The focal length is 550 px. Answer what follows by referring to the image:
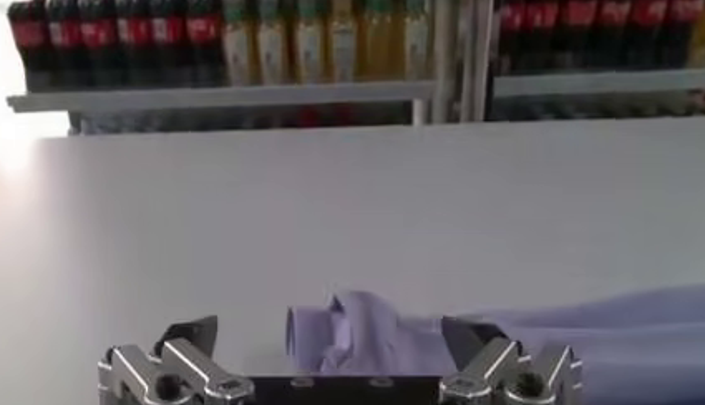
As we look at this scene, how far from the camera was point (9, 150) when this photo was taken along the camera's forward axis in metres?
0.557

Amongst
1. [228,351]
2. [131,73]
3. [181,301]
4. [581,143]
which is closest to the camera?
[228,351]

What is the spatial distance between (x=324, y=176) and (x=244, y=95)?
666 millimetres

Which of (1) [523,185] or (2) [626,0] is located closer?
(1) [523,185]

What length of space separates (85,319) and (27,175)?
0.872 feet

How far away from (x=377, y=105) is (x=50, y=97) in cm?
75.9

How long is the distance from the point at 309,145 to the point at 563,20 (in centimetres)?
80.0

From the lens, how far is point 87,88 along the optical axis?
108.9 centimetres

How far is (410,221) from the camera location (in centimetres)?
42.5

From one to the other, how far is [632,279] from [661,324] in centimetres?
5.8

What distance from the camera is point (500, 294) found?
1.123 feet

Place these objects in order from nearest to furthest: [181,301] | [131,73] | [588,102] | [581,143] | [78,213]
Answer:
1. [181,301]
2. [78,213]
3. [581,143]
4. [131,73]
5. [588,102]

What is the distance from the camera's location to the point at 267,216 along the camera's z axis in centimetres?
43.1

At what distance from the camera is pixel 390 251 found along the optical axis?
38.6 centimetres

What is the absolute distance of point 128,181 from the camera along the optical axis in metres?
0.488

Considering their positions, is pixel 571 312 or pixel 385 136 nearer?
pixel 571 312

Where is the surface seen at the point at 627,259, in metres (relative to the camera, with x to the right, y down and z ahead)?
(0.178, 0.037, 0.375)

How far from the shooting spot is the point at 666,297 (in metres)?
0.316

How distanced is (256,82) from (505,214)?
0.804 m

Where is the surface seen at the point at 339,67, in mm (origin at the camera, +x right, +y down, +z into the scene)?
(-30, -278, 1126)

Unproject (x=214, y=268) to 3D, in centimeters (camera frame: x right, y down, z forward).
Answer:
(-9.3, 4.4, 36.3)

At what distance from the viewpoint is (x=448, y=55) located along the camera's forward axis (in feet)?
3.701
